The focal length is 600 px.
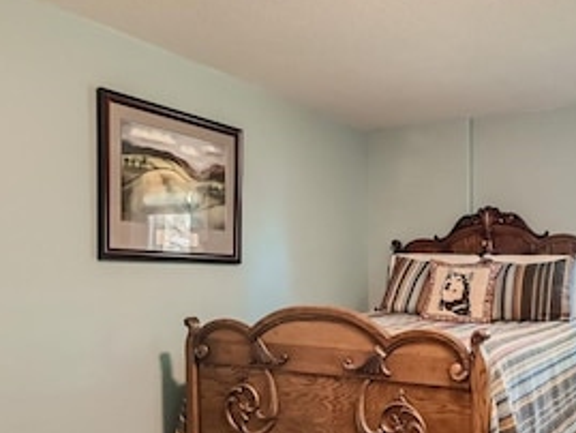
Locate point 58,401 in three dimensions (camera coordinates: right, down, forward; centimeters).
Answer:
(-89, 76, 257)

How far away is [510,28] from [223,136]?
1.56 meters

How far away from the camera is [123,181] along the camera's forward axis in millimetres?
2852

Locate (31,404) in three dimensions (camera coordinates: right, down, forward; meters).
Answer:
(-0.96, 0.74, 2.48)

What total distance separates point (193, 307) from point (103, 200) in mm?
713

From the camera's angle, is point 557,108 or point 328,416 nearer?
point 328,416

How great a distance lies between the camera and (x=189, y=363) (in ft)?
9.05

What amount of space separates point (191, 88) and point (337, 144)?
131 cm

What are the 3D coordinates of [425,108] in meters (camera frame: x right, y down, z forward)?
(0.91, -0.69, 3.89)

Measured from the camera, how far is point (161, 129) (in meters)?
3.05

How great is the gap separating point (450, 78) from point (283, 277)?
1525 mm

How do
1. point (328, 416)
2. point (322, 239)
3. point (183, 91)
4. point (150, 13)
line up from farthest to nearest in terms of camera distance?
point (322, 239), point (183, 91), point (150, 13), point (328, 416)

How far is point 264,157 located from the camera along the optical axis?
144 inches

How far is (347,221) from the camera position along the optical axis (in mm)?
4313

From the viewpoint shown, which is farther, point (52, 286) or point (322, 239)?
point (322, 239)

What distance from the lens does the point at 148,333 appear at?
293 centimetres

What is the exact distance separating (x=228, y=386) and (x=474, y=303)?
1581mm

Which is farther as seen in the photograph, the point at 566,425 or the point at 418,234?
the point at 418,234

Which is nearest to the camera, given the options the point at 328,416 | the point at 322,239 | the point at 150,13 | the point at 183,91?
the point at 328,416

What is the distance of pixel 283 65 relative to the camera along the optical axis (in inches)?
128

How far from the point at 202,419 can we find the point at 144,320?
53 cm

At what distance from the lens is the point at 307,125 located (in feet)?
13.1

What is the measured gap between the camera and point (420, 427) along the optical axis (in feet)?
6.61
